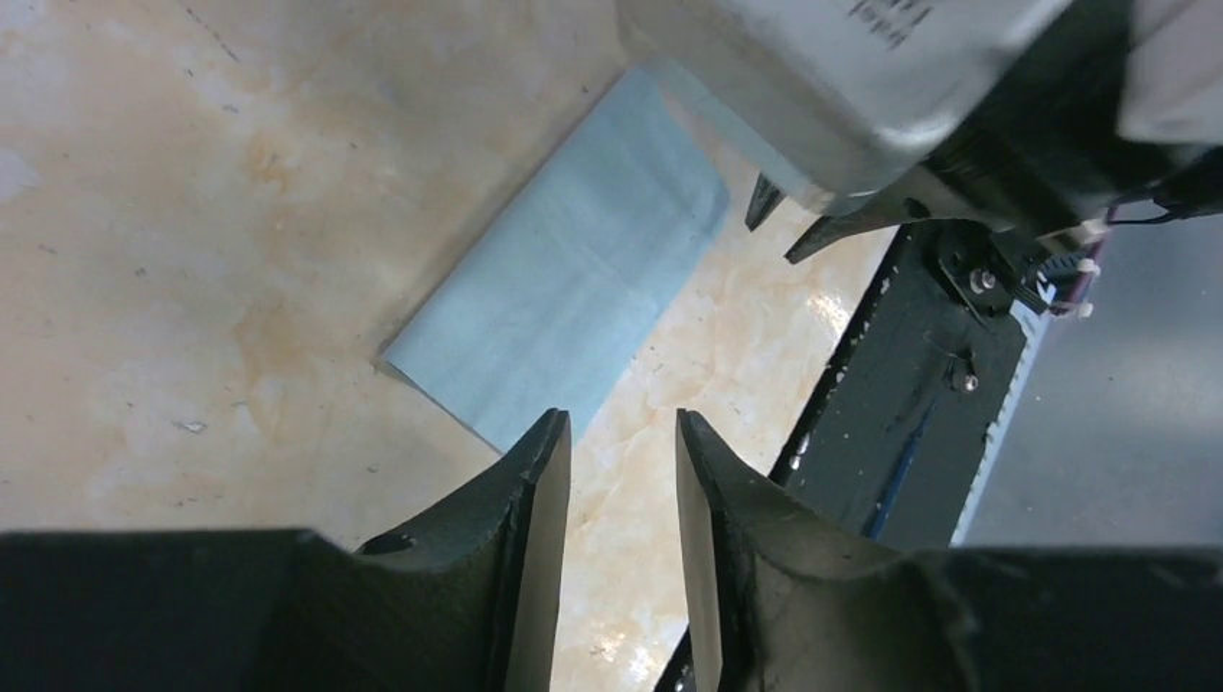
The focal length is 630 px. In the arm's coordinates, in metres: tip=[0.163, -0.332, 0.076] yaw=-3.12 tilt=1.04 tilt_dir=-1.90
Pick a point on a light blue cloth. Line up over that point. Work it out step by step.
Light blue cloth: at (519, 342)
Going straight down, the gripper lands at: (523, 416)
Error right in the picture ≈ -0.001 m
Error up in the picture ≈ 0.025 m
Picture right, in the arm's axes = (cos(yaw), sin(yaw)) = (cos(-3.12), sin(-3.12)) = (-1.000, -0.022)
Picture up, in the arm's axes = (-sin(yaw), cos(yaw)) = (0.022, -1.000)
Move = error right × picture right + error up × picture up = -0.001 × (-1.000, -0.022) + 0.025 × (0.022, -1.000) = (0.002, -0.025) m
New position = tip + move = (0.163, -0.332) + (0.002, -0.025) = (0.165, -0.357) m
Distance to move = √(0.002² + (-0.025)²) = 0.025 m
Lined up already (within 0.02 m)? 0.025 ≥ 0.02, so no
